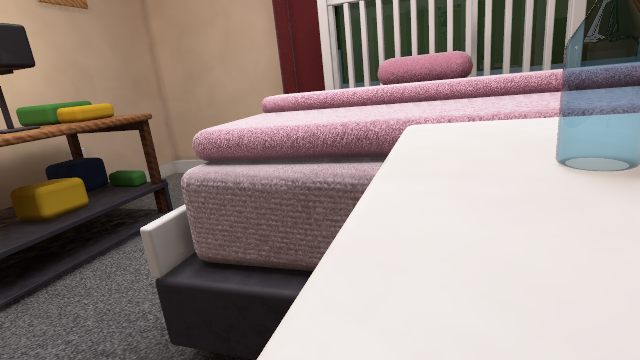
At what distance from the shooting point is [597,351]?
14.1 centimetres

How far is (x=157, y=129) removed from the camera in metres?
3.650

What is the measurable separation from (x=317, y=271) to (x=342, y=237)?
0.155ft

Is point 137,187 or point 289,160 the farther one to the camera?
point 137,187

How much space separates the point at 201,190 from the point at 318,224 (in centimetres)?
34.6

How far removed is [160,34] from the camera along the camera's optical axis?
3.512 metres

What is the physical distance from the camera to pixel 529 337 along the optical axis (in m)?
0.151

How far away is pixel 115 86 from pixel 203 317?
113.75 inches

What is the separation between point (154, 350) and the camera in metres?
1.226

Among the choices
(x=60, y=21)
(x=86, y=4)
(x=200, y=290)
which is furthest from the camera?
(x=86, y=4)

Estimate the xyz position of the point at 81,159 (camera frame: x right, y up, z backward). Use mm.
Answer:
(-1619, 139, -2448)

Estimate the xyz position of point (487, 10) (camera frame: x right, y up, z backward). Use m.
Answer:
(1.030, 1.043, -2.218)

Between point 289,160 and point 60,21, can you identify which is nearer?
point 289,160

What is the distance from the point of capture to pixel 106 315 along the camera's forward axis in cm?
145.3

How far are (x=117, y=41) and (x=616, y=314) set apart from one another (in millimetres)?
3838

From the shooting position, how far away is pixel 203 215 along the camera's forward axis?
1.021 m

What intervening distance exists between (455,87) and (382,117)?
15.38 inches

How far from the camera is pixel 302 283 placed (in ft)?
3.101

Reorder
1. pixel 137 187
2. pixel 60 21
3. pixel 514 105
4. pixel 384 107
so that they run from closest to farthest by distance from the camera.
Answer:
1. pixel 514 105
2. pixel 384 107
3. pixel 137 187
4. pixel 60 21

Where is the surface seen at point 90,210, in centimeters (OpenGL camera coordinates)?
(-127.9, -17.0, -200.9)

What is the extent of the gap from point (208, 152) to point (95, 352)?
0.839 metres

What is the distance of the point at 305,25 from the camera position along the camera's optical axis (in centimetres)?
286.6
